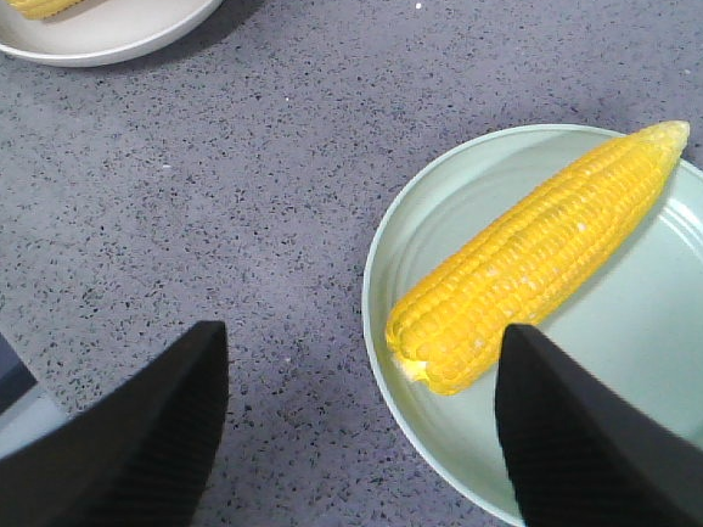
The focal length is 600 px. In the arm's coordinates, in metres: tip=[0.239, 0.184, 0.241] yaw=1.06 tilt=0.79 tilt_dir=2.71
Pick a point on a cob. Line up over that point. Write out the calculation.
Cob: pixel (522, 265)
Spot straight below the gripper: (386, 432)
Offset right in the picture: about 0.059 m
Offset up in the picture: about 0.064 m
Picture right, in the arm's axes = (cos(yaw), sin(yaw)) = (cos(1.06), sin(1.06)) = (0.489, 0.872)
Picture up, in the arm's axes = (-sin(yaw), cos(yaw)) = (-0.872, 0.489)
Move = offset right * picture right + offset up * picture up = 0.059 * (0.489, 0.872) + 0.064 * (-0.872, 0.489) = (-0.027, 0.083) m
Target = tip + move = (0.239, 0.184) + (-0.027, 0.083) = (0.212, 0.267) m
Distance to move = sqrt((-0.027)^2 + 0.083^2) = 0.087 m
Lined up before moving (within 0.02 m)? 0.087 >= 0.02, so no
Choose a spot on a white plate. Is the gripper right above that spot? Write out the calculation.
White plate: pixel (661, 325)
Spot straight below the gripper: (386, 432)
Offset right in the picture: about 0.130 m
Offset up in the picture: about 0.050 m
Picture right, in the arm's axes = (cos(yaw), sin(yaw)) = (cos(1.06), sin(1.06)) = (0.489, 0.872)
Picture up, in the arm's axes = (-sin(yaw), cos(yaw)) = (-0.872, 0.489)
Move = offset right * picture right + offset up * picture up = 0.130 * (0.489, 0.872) + 0.050 * (-0.872, 0.489) = (0.020, 0.138) m
Target = tip + move = (0.239, 0.184) + (0.020, 0.138) = (0.259, 0.322) m
Distance to move = sqrt(0.020^2 + 0.138^2) = 0.139 m
Lined up (within 0.02 m)? 0.139 >= 0.02, so no
